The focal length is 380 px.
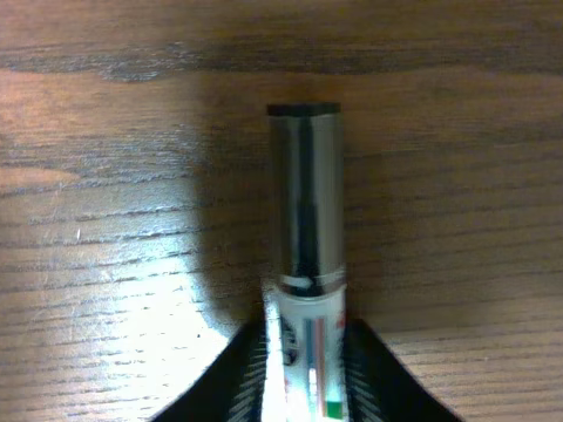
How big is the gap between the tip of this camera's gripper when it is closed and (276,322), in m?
0.009

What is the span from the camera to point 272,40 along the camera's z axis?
7.8 cm

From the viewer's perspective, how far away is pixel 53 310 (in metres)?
0.098

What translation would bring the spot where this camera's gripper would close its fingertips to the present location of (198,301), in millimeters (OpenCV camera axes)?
(-26, -12, 2)

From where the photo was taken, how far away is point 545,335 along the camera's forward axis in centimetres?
9.6

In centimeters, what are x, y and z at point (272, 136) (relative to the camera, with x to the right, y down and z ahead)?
(-0.2, -1.5, 7.8)

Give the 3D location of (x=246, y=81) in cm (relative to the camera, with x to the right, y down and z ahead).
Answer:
(-0.7, -2.7, 8.1)

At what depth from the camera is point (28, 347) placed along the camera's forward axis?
4.01 inches

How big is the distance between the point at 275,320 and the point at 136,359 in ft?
0.125

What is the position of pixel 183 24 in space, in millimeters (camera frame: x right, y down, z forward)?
(-20, -38, 78)

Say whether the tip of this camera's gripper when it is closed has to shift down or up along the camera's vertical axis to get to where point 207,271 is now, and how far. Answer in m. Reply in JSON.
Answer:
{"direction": "up", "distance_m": 0.020}

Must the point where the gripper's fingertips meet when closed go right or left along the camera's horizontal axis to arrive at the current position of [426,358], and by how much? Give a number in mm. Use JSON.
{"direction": "right", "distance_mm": 33}

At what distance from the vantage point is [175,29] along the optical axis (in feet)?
0.258

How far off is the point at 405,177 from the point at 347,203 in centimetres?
1.4

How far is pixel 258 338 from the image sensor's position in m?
0.089

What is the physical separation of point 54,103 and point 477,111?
0.092 metres

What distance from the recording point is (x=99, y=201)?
0.294 feet

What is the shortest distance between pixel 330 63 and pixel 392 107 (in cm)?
1.6

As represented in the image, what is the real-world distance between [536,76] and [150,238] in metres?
0.094

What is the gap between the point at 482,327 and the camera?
0.315ft

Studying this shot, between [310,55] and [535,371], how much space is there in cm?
10.1

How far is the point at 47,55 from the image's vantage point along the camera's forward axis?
0.265ft
